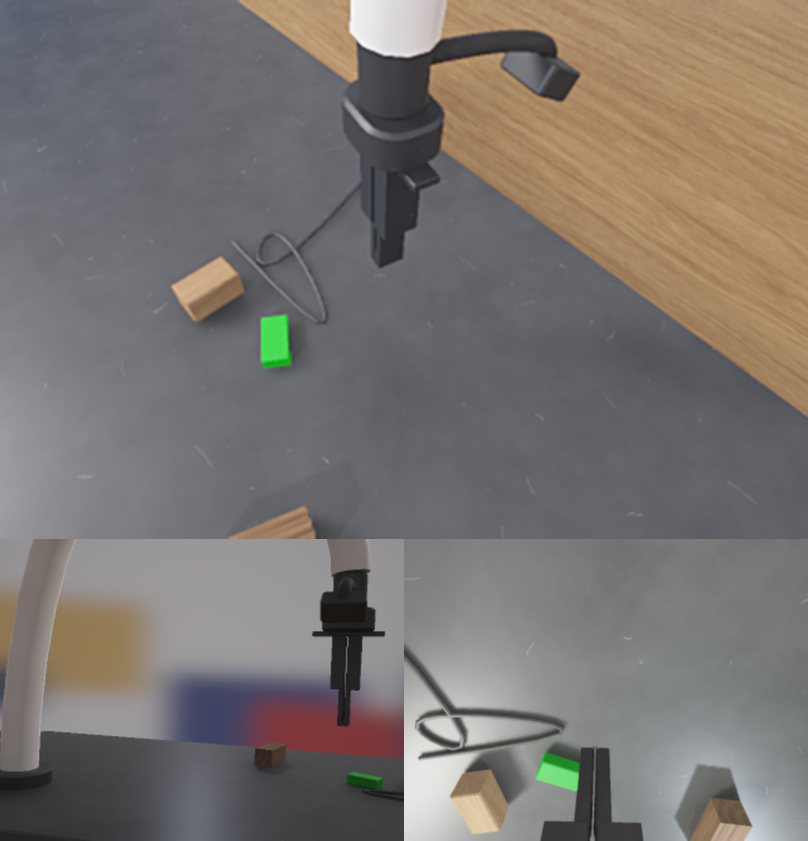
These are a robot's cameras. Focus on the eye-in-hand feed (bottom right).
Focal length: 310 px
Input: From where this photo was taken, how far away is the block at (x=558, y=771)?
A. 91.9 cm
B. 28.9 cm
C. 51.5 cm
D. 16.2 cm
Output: B
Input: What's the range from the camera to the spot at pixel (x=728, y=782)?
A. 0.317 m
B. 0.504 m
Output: A
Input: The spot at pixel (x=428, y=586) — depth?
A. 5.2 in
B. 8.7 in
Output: B
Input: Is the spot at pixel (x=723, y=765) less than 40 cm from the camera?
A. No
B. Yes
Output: B
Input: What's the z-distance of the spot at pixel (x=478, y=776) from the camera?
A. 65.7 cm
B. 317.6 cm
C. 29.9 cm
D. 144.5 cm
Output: C
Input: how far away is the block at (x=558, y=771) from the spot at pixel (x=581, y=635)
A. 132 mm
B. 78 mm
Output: A
